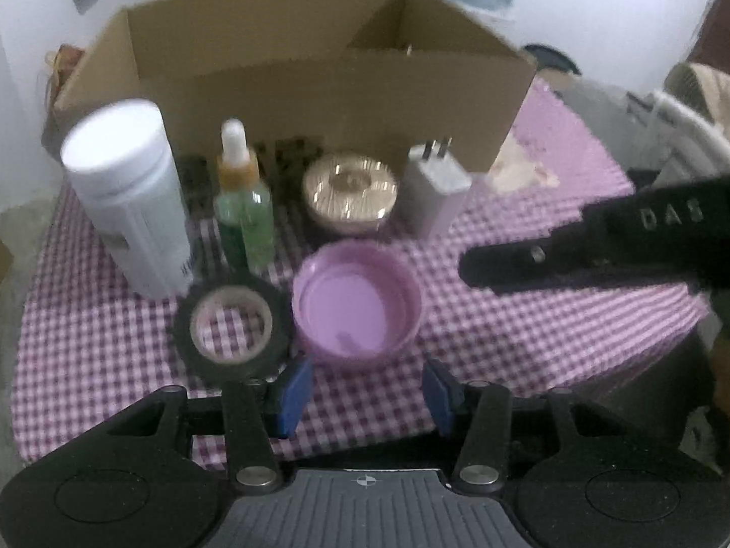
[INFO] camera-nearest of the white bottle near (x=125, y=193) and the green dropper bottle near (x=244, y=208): white bottle
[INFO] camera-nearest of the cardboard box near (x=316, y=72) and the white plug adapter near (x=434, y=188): cardboard box
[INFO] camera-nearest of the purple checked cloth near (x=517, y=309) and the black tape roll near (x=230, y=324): black tape roll
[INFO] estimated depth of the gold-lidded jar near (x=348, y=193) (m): 0.201
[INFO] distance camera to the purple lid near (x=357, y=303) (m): 0.208
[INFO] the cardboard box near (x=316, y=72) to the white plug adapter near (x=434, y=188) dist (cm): 9.3
